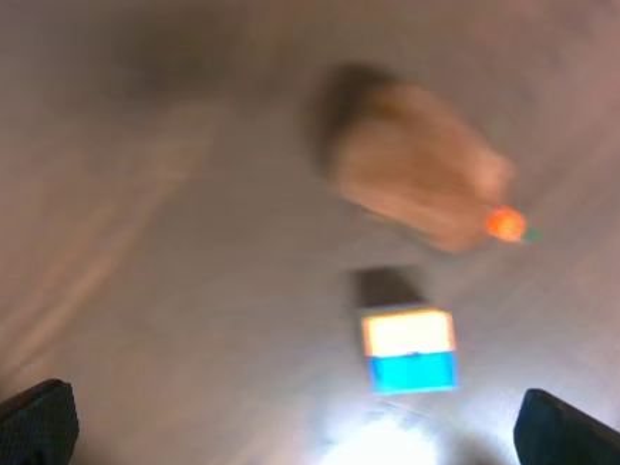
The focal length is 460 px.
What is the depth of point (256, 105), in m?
0.354
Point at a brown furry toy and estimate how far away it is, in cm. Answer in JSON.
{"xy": [417, 168], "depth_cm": 27.2}
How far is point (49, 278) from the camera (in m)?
0.370
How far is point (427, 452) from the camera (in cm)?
34.4
